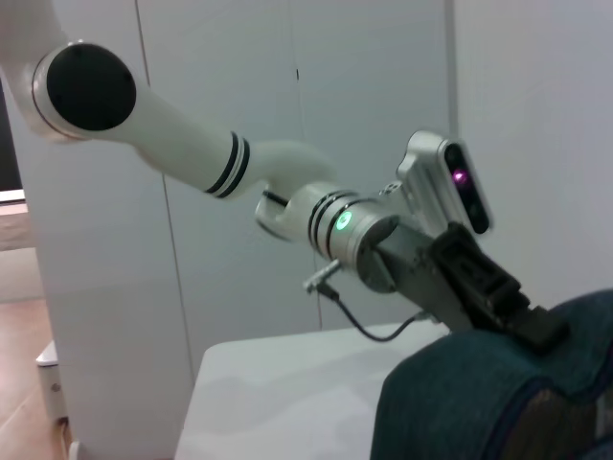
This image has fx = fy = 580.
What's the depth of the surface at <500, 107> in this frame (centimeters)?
107.5 cm
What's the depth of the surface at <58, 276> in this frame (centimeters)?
153.9 cm
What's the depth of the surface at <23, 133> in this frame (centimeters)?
141.3 cm
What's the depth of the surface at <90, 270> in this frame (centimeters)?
152.9 cm
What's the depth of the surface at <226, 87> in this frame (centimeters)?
132.9 cm
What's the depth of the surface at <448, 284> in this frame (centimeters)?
34.0 cm
